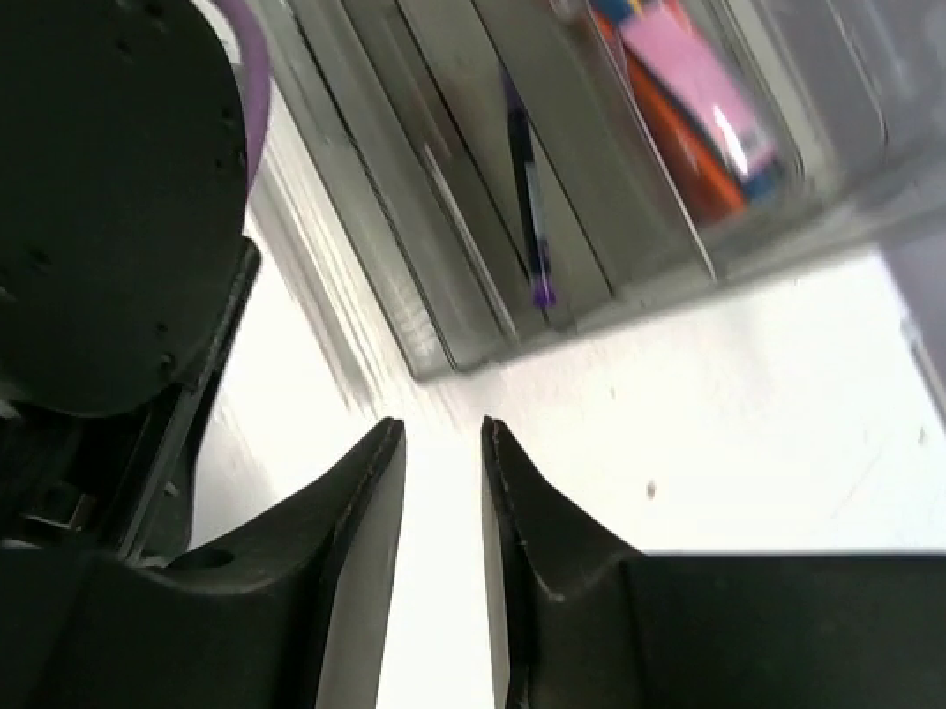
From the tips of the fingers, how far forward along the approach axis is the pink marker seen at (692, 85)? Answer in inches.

Approx. 4.4 inches.

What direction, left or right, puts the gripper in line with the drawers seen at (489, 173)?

From what I can see, right.

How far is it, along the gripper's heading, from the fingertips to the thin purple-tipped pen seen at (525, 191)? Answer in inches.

Still 5.2 inches.

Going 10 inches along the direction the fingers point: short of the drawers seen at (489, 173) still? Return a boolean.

False

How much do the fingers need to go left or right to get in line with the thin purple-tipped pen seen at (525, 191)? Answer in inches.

1.0 inches to the right, approximately.

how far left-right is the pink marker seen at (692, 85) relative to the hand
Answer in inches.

Should be 2.8 inches to the right.

